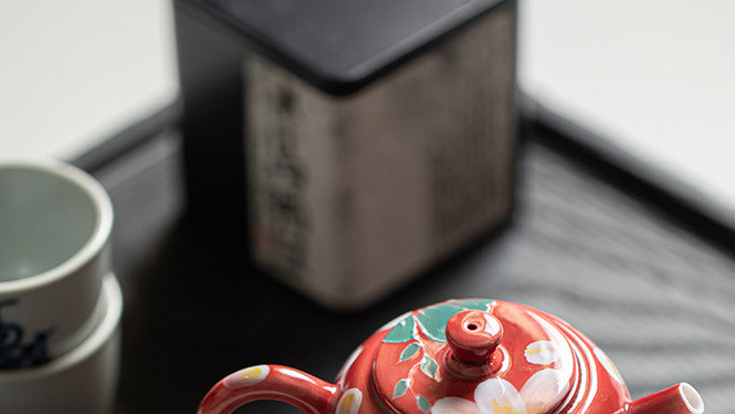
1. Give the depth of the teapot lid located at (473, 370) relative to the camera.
Its depth is about 52 centimetres.
